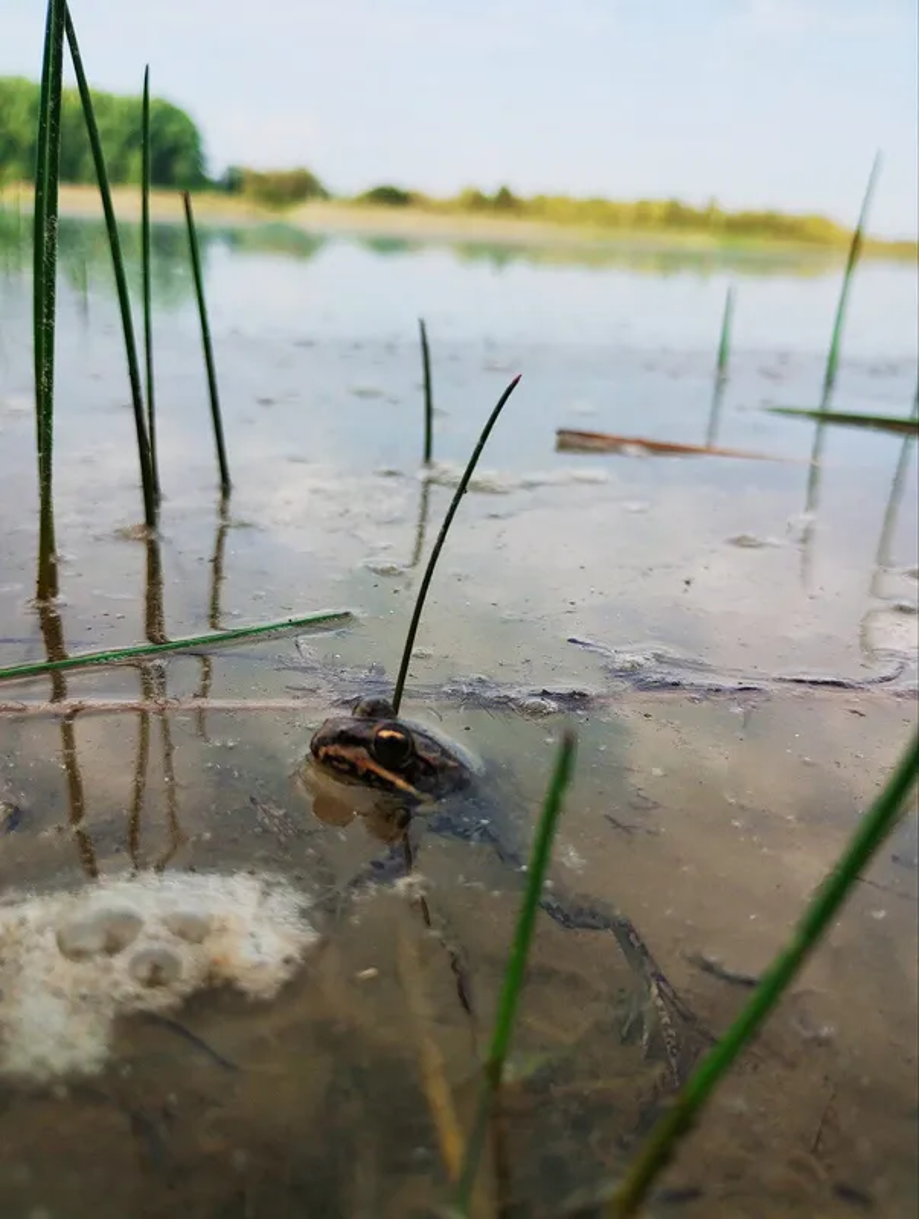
Please tell me whether the frog at x=480, y=817 or the spot at x=637, y=691 is farther from the camera. spot at x=637, y=691
Estimate how far from the lens the spot at x=104, y=783 is. Use mm. Digits only. 215
Range to the spot at x=142, y=1000? Use mm. Digits only. 175
Report the point-to-point distance between the spot at x=104, y=783 and the frog at x=480, y=817. Use mm. Digits only. 64
Estimate the distance that separates the spot at x=142, y=1000 and the spot at x=55, y=1011. Use mm. Digits only. 11
